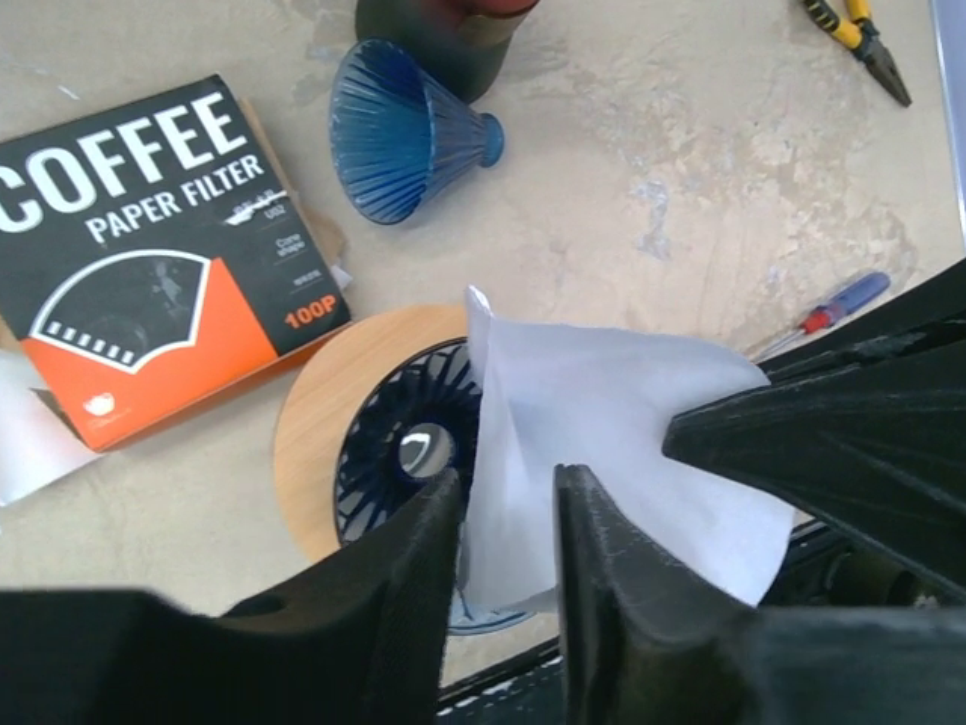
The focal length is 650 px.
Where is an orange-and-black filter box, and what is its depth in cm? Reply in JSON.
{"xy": [121, 222], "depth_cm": 29.1}
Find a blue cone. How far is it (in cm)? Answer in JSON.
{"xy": [411, 139], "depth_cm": 38.8}
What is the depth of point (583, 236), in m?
0.446
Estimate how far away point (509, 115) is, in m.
0.422
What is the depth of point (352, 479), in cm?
23.7
